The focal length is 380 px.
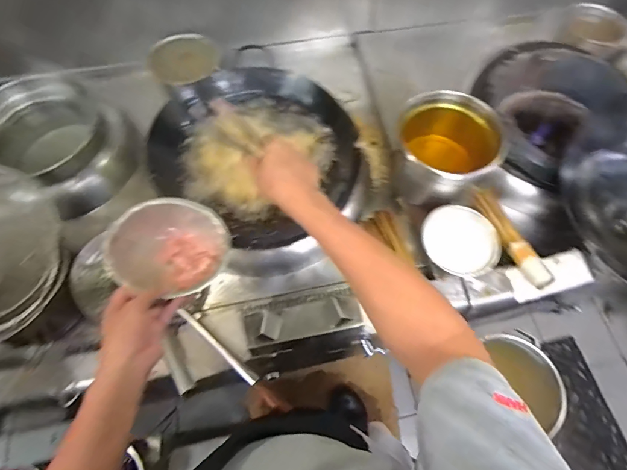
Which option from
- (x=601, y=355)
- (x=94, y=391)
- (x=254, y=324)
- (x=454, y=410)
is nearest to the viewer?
(x=454, y=410)

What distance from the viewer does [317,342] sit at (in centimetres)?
110.1

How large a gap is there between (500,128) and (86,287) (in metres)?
0.951

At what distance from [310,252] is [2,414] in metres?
1.060

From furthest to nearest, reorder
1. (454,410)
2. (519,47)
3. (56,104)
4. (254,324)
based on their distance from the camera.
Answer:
(56,104)
(519,47)
(254,324)
(454,410)

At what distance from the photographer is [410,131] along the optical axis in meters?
0.833

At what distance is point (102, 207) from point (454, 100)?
924 millimetres

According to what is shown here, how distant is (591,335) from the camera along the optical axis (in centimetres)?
142.0

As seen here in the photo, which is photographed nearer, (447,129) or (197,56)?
(447,129)

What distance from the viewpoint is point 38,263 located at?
31.63 inches

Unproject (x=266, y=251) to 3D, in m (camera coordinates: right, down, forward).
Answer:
(-0.104, 0.038, 0.884)

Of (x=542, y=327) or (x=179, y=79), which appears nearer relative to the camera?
(x=179, y=79)

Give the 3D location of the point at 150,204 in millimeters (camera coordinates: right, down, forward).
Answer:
(-255, -48, 628)

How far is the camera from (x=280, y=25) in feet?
4.991

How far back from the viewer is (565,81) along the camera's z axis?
38.63 inches

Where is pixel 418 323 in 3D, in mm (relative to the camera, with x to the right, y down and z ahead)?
(107, 90, 370)

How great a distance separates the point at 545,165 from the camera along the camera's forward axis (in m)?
0.882

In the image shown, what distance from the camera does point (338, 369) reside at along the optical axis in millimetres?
1454

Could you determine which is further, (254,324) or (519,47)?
(519,47)

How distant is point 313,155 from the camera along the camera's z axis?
85.6cm

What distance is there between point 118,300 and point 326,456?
1.144 ft

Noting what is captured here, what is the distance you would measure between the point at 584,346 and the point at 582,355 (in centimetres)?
4.9

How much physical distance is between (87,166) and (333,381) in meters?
1.064
